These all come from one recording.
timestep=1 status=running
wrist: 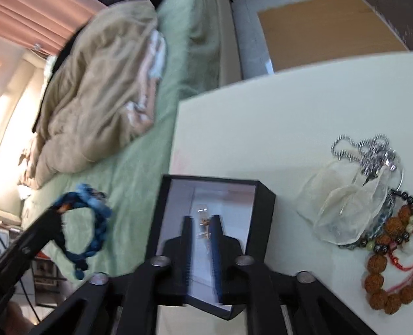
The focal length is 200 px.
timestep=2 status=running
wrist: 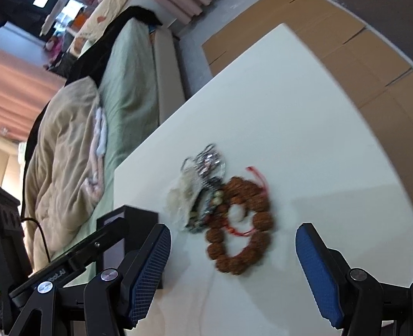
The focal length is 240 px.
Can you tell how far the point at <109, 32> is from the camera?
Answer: 109.7cm or so.
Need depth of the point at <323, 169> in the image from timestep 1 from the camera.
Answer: The camera is 16.6cm from the point at <323, 169> in the image from timestep 1.
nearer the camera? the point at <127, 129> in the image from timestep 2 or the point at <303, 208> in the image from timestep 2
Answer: That's the point at <303, 208> in the image from timestep 2.
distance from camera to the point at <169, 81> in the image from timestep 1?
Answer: Around 38.6cm.
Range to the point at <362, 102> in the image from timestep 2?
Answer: Close to 57.7cm.
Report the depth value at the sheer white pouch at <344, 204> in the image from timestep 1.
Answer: It's about 13.9cm away.
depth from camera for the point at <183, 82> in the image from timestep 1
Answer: The point at <183, 82> in the image from timestep 1 sits about 37.9cm away.
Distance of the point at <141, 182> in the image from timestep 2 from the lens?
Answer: Looks like 41.3cm.
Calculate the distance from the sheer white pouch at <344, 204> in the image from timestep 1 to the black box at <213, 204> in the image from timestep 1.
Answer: Best guess: 14.1cm.
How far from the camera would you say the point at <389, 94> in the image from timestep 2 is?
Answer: Depth: 51.7cm.
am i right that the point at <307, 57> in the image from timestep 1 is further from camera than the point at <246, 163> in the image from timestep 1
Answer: yes
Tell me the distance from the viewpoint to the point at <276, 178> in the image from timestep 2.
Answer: Depth: 22.7cm.
